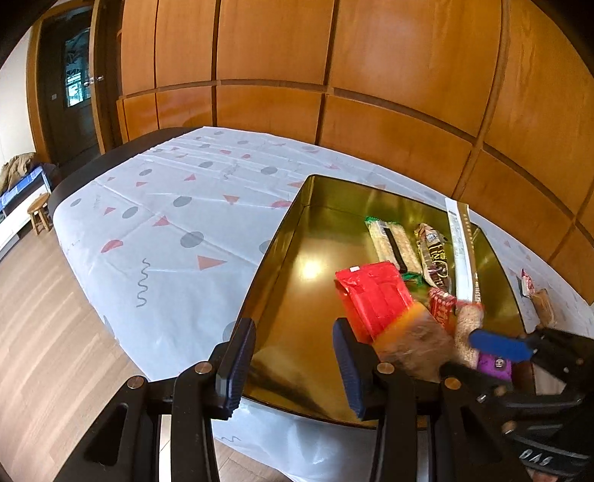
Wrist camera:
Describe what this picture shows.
Black robotic grippers reach toward a shiny gold tray of packaged snacks on a table with a patterned pale cloth, in front of a curved wood-paneled wall.
does the white tablecloth near <173, 223> sit closer to the lens than the spot at <216, 410> does
No.
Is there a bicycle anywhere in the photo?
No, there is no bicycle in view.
depth of the spot at <126, 150> relative to the spot at <267, 264>, how much more
Give it in cm.
34.4 cm.
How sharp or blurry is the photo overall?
Mostly sharp and clear
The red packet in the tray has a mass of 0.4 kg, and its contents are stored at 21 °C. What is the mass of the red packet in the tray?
The red packet has a mass of 0.4 kg.
